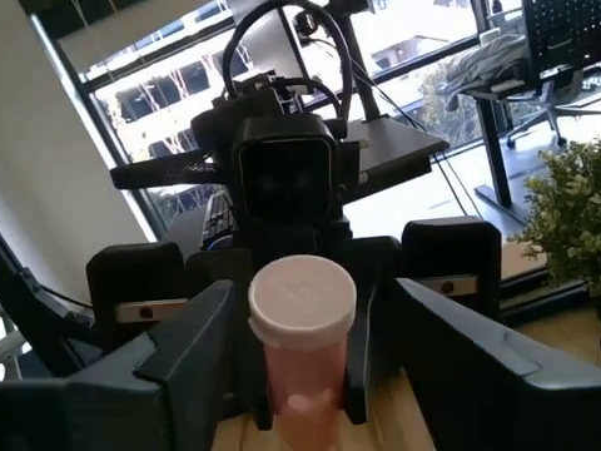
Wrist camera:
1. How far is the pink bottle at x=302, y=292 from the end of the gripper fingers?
~0.009 m
